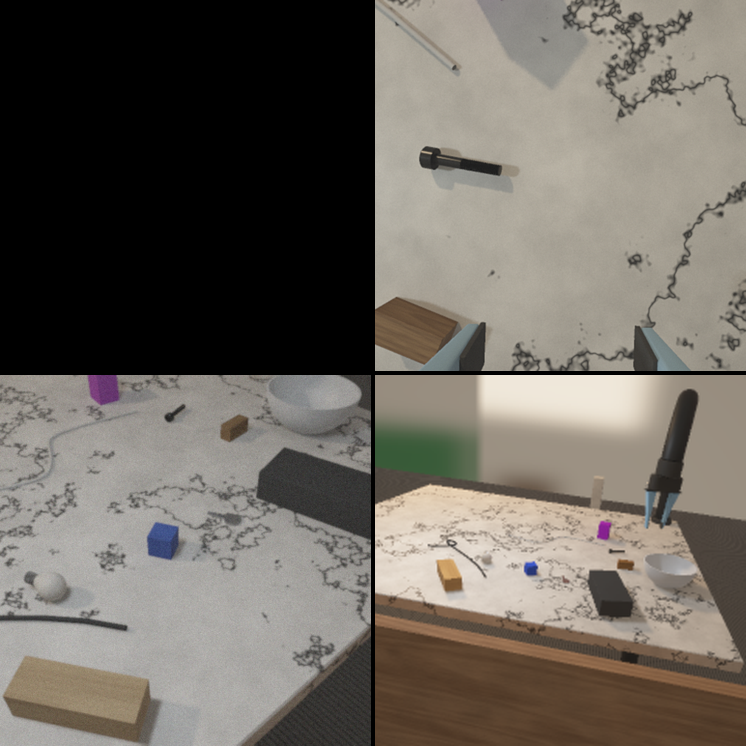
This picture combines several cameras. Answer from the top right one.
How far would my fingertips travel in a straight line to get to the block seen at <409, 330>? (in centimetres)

13.5 cm

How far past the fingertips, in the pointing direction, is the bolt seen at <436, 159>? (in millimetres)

104 mm

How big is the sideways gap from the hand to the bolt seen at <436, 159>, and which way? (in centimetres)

Left by 8.4 cm

